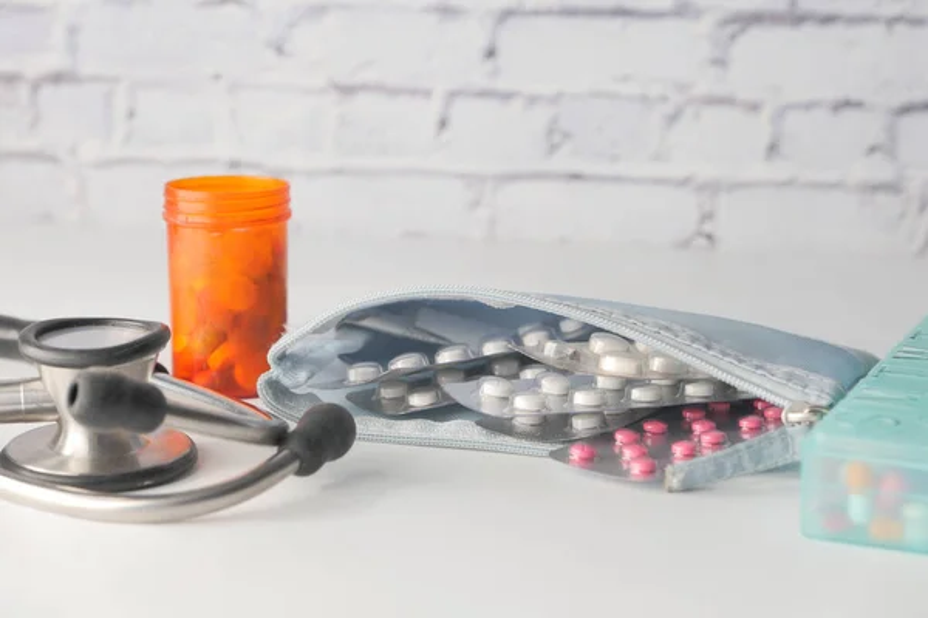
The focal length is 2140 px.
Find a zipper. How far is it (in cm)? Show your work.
Pixel: (577, 314)
Edge pixels: (290, 332), (823, 407)
Span in the image = √((823 − 290)² + (407 − 332)²) = 538 px
True span ≈ 16.0 cm
Depth = focal length × true span / span in the image = 2140 × 16.0 / 538 = 63.6 cm
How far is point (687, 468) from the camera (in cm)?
64.3
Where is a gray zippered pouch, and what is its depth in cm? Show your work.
Pixel: (509, 309)
Edge pixels: (272, 351), (852, 383)
Span in the image = √((852 − 272)² + (383 − 351)²) = 581 px
True span ≈ 18.5 cm
Depth = focal length × true span / span in the image = 2140 × 18.5 / 581 = 68.1 cm
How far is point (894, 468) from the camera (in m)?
0.59
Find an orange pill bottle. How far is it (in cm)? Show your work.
Pixel: (226, 277)
Edge pixels: (223, 393), (229, 176)
Span in the image = √((229 − 223)² + (393 − 176)²) = 217 px
True span ≈ 7.4 cm
Depth = focal length × true span / span in the image = 2140 × 7.4 / 217 = 73.0 cm
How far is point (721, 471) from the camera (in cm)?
64.4
